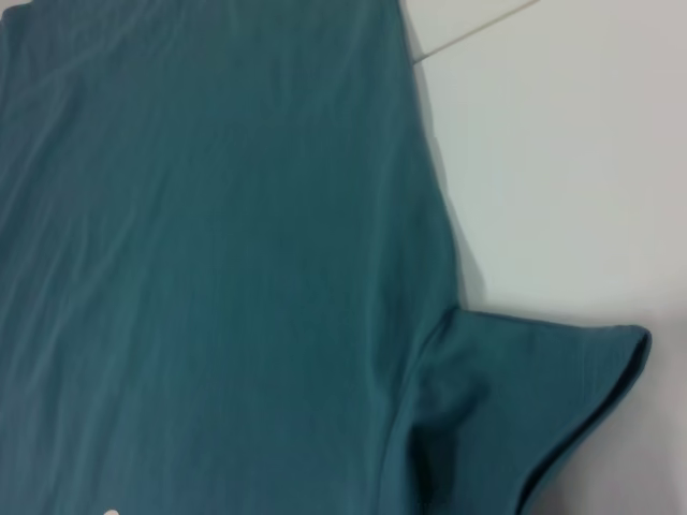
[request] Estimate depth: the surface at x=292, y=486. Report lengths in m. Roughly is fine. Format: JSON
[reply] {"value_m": 0.26}
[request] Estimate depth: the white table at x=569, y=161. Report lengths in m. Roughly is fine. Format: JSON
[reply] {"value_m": 0.26}
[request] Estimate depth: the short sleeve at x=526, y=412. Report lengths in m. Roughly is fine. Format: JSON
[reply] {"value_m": 0.23}
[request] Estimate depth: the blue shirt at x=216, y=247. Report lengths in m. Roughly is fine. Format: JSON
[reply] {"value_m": 0.34}
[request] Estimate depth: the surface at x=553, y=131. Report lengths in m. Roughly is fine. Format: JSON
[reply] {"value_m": 0.27}
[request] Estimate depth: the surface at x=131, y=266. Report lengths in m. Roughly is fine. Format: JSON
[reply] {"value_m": 0.37}
